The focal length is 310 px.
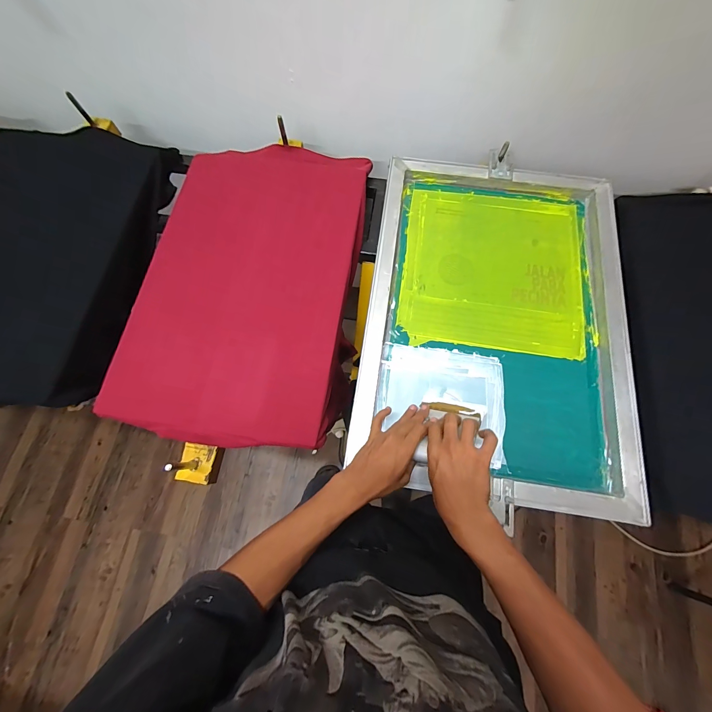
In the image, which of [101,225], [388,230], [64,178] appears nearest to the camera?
[388,230]

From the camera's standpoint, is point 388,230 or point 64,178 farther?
point 64,178

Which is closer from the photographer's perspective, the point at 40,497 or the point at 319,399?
the point at 319,399

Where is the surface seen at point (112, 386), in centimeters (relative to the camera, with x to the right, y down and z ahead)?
(-44.6, 5.6, 56.5)

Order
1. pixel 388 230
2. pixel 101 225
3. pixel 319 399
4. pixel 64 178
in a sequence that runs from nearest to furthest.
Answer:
1. pixel 319 399
2. pixel 388 230
3. pixel 64 178
4. pixel 101 225

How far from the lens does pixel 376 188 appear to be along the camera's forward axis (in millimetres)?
776

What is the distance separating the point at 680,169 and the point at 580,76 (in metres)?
0.326

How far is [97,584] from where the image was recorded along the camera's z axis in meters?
1.187

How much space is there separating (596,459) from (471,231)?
0.480 metres

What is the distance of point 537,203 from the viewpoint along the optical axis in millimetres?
666

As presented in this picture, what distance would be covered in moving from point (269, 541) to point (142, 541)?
1289 mm

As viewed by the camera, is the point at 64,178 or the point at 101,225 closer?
the point at 64,178

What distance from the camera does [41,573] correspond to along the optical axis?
3.924 ft

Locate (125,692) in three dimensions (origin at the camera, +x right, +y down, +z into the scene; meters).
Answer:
(-0.165, 0.240, 0.219)

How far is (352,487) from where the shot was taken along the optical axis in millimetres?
398

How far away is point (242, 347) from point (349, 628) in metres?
0.445

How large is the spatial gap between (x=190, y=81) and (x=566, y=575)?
2.065m

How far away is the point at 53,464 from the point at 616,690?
6.078 feet

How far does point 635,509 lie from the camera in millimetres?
470

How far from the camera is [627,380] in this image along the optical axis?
0.527 meters

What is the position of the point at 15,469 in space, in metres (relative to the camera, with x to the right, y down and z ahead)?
(-1.438, 0.480, 1.299)

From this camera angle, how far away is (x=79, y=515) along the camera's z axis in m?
1.250

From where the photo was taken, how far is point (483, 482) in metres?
0.373
